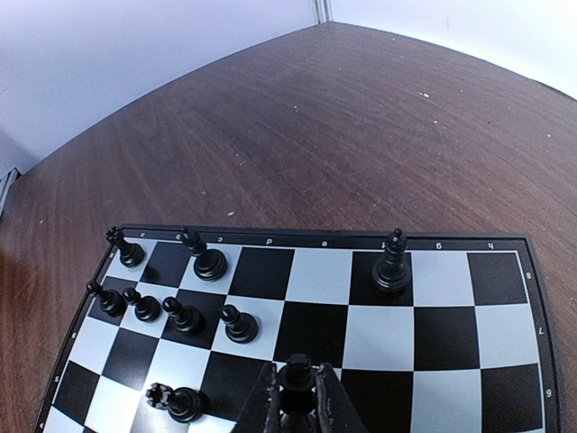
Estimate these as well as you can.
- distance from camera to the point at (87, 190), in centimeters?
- About 28.6 cm.
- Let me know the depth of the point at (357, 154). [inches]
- That's 9.5 in.
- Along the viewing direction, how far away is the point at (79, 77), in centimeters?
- Depth: 38.2 cm.
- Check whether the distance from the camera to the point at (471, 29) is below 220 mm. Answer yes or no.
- No
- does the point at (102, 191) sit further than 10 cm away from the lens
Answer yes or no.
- Yes
